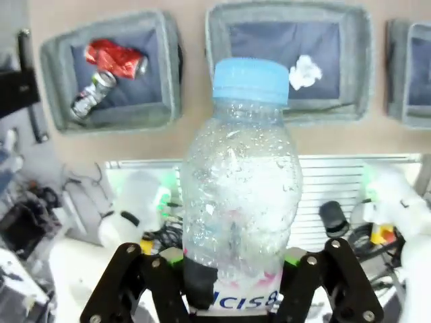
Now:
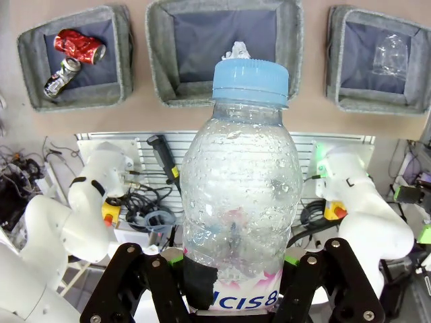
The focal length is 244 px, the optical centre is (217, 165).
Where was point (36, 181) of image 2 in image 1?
[53, 210]
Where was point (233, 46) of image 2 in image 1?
[297, 61]
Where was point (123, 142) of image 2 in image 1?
[160, 171]
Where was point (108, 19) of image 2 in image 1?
[151, 28]
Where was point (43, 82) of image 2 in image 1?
[69, 100]
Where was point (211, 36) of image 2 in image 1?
[273, 50]
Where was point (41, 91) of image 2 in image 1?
[67, 110]
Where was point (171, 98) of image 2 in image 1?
hidden
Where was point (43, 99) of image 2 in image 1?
[68, 120]
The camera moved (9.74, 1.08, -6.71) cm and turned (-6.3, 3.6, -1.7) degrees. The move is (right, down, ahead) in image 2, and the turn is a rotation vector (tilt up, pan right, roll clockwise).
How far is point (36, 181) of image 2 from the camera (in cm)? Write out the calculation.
Same point in image 1: (53, 210)
Lens distortion: too large to triangulate
Depth: about 189.7 cm
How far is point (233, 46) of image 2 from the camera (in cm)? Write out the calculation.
Same point in image 1: (297, 61)
Lens distortion: too large to triangulate
Depth: about 46.0 cm
